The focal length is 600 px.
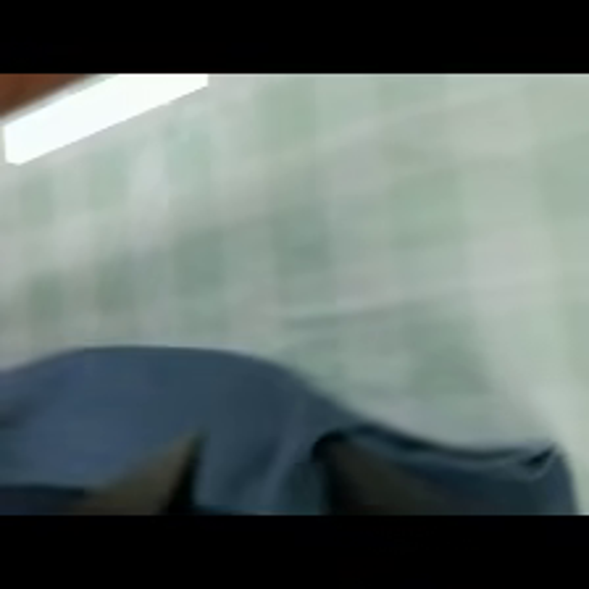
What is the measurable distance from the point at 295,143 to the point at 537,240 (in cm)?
16.2

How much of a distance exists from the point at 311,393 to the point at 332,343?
0.03 metres

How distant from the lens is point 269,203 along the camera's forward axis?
0.40 m

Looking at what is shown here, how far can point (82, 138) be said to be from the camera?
493mm

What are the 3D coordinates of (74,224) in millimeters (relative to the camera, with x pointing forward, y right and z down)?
(492, -148, -84)

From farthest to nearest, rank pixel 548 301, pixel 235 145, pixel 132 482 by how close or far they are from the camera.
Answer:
pixel 235 145 → pixel 548 301 → pixel 132 482

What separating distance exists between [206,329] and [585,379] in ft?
0.77

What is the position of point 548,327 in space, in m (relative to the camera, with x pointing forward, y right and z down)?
(0.313, 0.151, 0.000)

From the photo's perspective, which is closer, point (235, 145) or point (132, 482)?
point (132, 482)

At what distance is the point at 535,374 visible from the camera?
0.31 meters

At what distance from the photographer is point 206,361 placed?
40.9cm

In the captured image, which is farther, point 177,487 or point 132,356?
point 132,356

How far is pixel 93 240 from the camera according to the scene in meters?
0.48

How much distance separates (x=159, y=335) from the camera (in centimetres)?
44.3

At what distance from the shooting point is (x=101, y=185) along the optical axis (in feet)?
1.57

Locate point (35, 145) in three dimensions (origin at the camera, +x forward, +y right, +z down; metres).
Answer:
(0.521, -0.190, -0.157)

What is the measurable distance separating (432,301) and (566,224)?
0.08 metres

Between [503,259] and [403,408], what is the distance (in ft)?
0.33

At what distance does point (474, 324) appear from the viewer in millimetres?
331

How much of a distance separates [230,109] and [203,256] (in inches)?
4.11

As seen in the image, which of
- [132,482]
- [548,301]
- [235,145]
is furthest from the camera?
[235,145]

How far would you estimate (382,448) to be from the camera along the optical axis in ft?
1.15
